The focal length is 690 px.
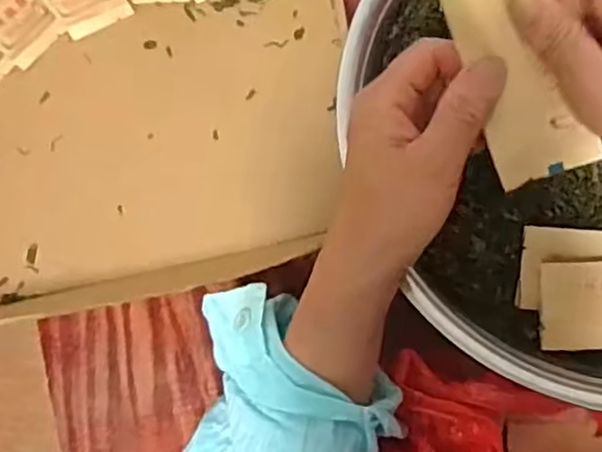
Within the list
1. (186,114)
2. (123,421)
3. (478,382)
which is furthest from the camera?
(186,114)

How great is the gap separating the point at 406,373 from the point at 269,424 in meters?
0.084

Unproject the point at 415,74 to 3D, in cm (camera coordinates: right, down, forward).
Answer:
(5.5, -7.1, 32.3)

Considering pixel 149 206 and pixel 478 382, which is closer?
pixel 478 382

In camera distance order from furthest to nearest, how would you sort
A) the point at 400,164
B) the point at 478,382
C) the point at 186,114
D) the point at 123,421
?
the point at 186,114
the point at 123,421
the point at 478,382
the point at 400,164

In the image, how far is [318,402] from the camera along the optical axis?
0.340m

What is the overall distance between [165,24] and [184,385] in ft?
0.892

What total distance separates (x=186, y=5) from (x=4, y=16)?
0.124 meters

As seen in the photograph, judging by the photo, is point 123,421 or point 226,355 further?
point 123,421

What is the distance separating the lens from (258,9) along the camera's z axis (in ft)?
1.781

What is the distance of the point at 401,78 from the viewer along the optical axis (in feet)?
1.054

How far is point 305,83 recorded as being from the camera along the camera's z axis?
51.9cm

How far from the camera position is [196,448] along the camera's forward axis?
372 mm

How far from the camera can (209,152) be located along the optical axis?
20.64 inches

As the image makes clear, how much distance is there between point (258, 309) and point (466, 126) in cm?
14.7

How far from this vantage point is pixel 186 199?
1.710 feet

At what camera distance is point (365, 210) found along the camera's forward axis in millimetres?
318

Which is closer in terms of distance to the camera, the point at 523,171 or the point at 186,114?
the point at 523,171

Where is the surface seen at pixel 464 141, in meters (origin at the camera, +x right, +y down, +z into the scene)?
(0.077, -0.039, 0.314)

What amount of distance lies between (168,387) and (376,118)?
0.260 m

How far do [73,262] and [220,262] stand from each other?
108 mm

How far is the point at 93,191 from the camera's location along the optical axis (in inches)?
20.94

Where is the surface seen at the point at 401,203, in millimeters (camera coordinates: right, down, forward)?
(47, -10, 314)
